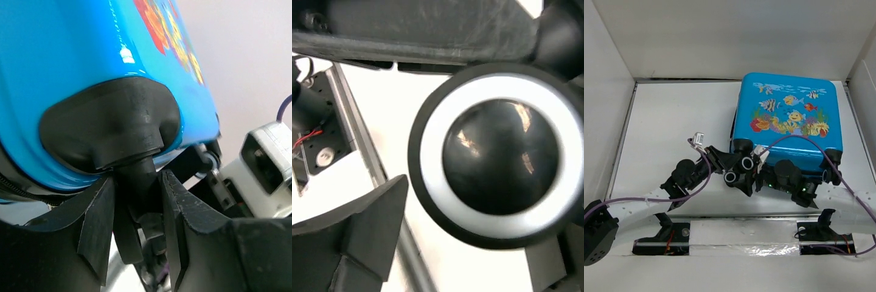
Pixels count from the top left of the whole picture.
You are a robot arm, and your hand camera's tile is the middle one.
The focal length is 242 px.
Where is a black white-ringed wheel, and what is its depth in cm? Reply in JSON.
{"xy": [502, 156], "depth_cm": 7.0}
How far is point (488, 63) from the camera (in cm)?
7.1
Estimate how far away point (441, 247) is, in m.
0.264
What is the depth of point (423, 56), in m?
0.079
